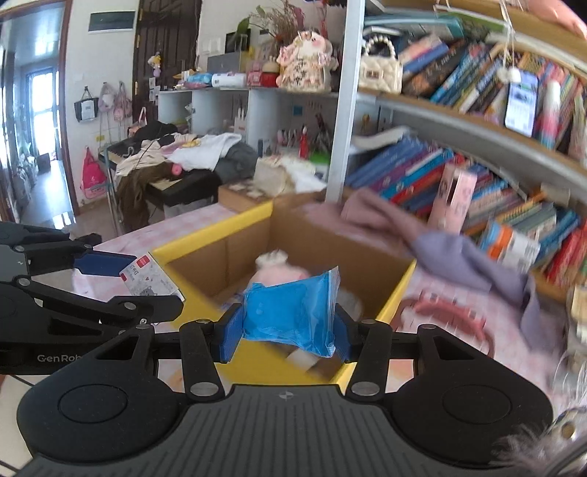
Is the camera more than 290 millimetres away from the blue plastic packet seen at (x=291, y=313)? No
Estimate depth: the surface at (x=84, y=266). Answer in millimeters. 155 millimetres
i need the depth for the surface at (x=69, y=167)
Answer in millimeters. 1845 millimetres
Can you measure the surface at (x=277, y=248) to the blue plastic packet seen at (x=291, y=313), in millimeters? 315 millimetres
Which one is closer up, the surface at (x=146, y=108) or the surface at (x=277, y=248)? The surface at (x=277, y=248)
Quick one: the surface at (x=384, y=190) or the surface at (x=412, y=45), which is farther out from the camera? The surface at (x=384, y=190)
Tell me the distance from the camera to the surface at (x=496, y=251). Answer in millimeters. 482 millimetres
